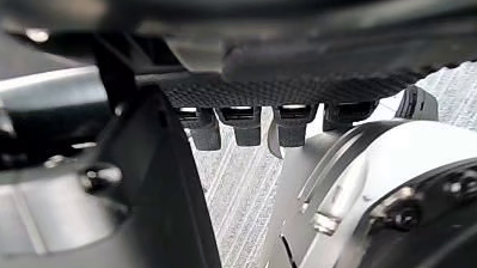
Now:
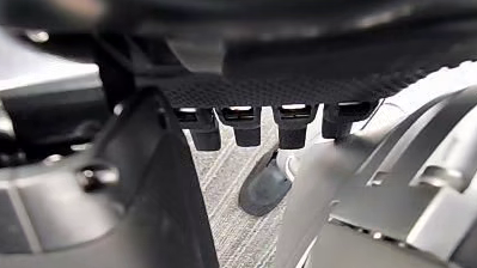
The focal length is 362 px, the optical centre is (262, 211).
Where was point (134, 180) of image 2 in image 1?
on the gripper
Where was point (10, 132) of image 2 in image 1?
on the gripper
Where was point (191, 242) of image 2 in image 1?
on the gripper
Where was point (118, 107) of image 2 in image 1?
on the gripper
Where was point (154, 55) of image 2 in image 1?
on the gripper
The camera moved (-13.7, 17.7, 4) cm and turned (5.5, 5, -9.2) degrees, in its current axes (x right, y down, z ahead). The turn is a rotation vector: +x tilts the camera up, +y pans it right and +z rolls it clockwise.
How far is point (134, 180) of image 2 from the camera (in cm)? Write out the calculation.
Same point in image 1: it moves with the camera, so can't triangulate
Depth ≈ 4.7 cm
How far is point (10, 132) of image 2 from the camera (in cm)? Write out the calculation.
Same point in image 1: it moves with the camera, so can't triangulate
Depth ≈ 5.0 cm
